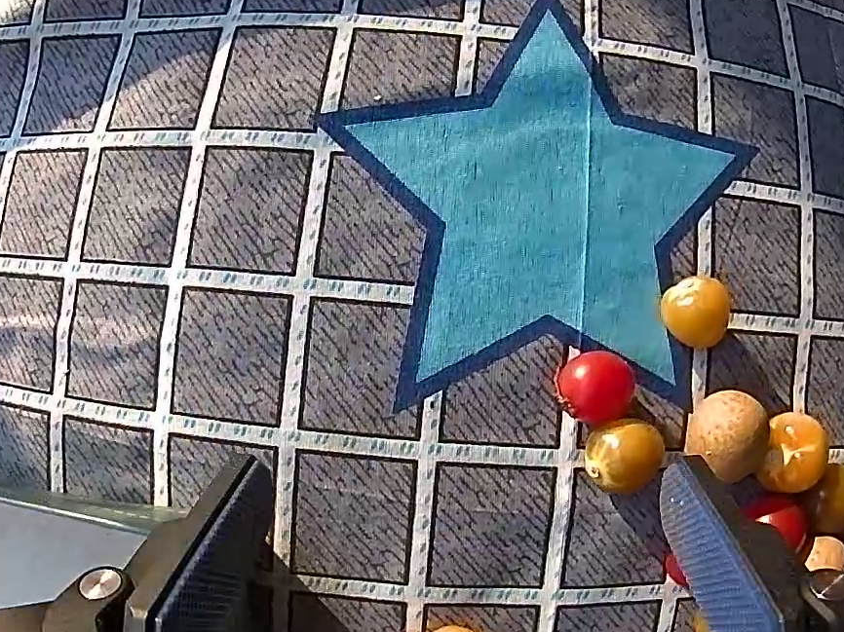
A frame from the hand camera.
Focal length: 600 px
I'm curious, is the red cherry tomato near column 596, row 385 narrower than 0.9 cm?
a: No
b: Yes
a
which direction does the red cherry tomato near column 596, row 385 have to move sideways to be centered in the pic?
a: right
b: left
b
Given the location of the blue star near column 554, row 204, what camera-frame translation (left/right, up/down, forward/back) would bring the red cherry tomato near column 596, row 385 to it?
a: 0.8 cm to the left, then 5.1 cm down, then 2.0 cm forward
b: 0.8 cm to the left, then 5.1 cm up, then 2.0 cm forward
b
